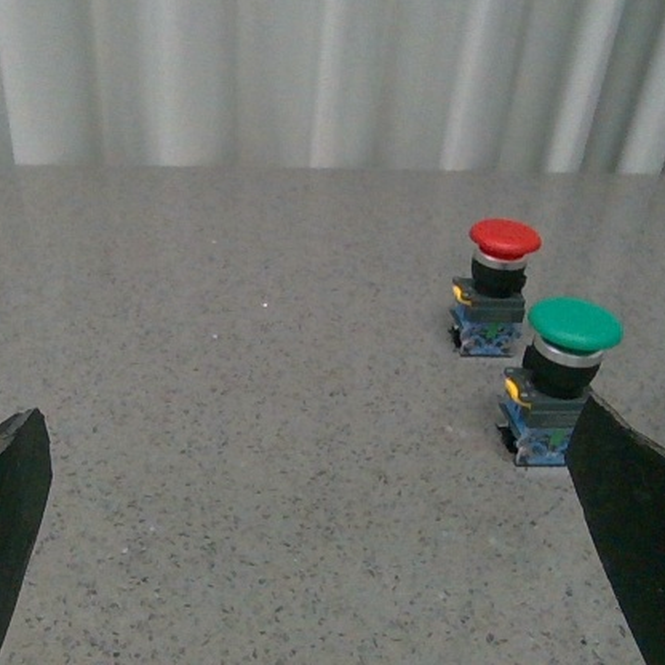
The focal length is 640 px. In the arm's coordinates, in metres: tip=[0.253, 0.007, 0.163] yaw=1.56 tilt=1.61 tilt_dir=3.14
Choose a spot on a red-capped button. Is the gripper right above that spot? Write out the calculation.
Red-capped button: pixel (496, 285)
Going straight down, the gripper lands: below the picture
Gap right in the picture ≈ 0.137 m
Gap up in the picture ≈ 0.240 m
Picture right, in the arm's axes = (cos(yaw), sin(yaw)) = (cos(1.56), sin(1.56)) = (0.011, 1.000)
Picture up, in the arm's axes = (-sin(yaw), cos(yaw)) = (-1.000, 0.011)
Move = gap right * picture right + gap up * picture up = 0.137 * (0.011, 1.000) + 0.240 * (-1.000, 0.011) = (-0.238, 0.140) m
New position = tip + move = (0.253, 0.007) + (-0.238, 0.140) = (0.015, 0.147) m
Length of the move = sqrt((-0.238)^2 + 0.140^2) = 0.276 m
Lined up (within 0.02 m)? 0.276 >= 0.02, so no
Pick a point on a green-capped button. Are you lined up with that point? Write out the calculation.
Green-capped button: pixel (561, 376)
Going straight down, the gripper lands: below the picture
Gap right in the picture ≈ 0.132 m
Gap up in the picture ≈ 0.147 m
Picture right, in the arm's axes = (cos(yaw), sin(yaw)) = (cos(1.56), sin(1.56)) = (0.011, 1.000)
Picture up, in the arm's axes = (-sin(yaw), cos(yaw)) = (-1.000, 0.011)
Move = gap right * picture right + gap up * picture up = 0.132 * (0.011, 1.000) + 0.147 * (-1.000, 0.011) = (-0.146, 0.134) m
New position = tip + move = (0.253, 0.007) + (-0.146, 0.134) = (0.107, 0.141) m
Length of the move = sqrt((-0.146)^2 + 0.134^2) = 0.198 m
Lined up (within 0.02 m)? 0.198 >= 0.02, so no
